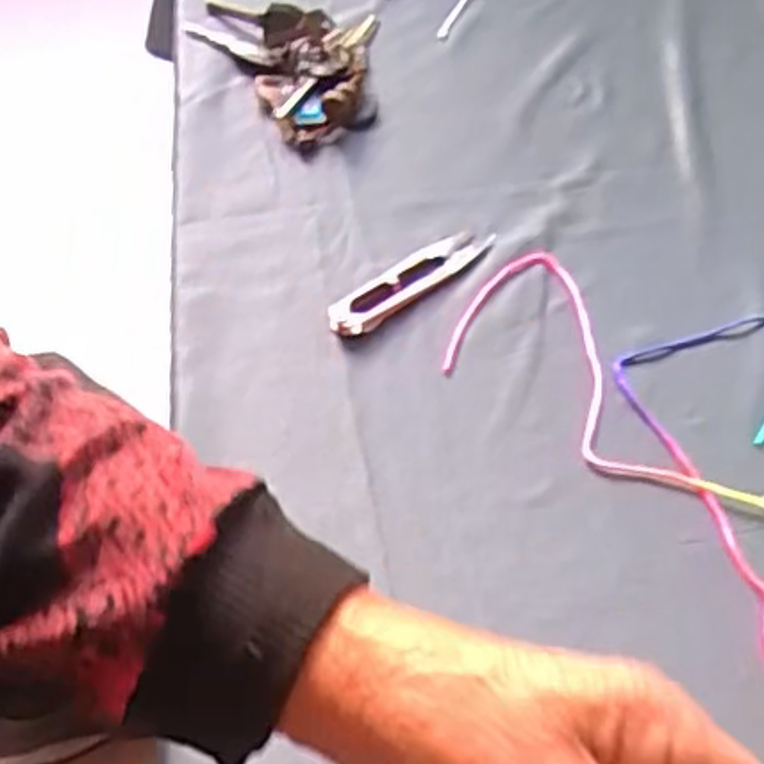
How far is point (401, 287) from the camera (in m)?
0.51
